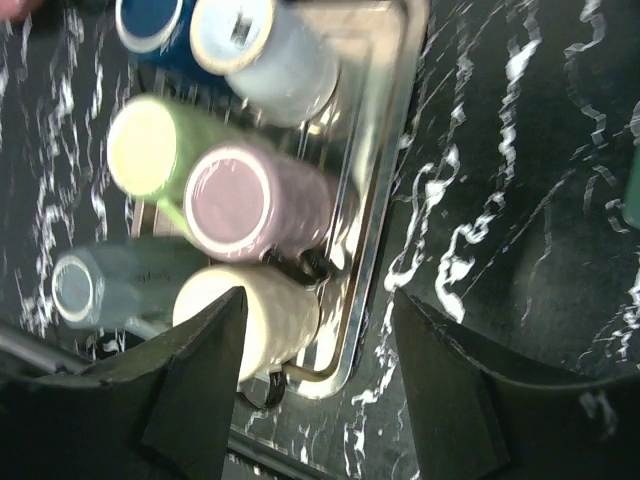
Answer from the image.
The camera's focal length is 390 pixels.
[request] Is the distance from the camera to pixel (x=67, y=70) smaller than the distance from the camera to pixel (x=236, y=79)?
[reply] No
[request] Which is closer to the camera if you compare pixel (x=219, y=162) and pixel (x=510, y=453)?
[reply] pixel (x=510, y=453)
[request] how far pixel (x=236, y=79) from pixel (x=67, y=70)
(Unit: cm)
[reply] 31.4
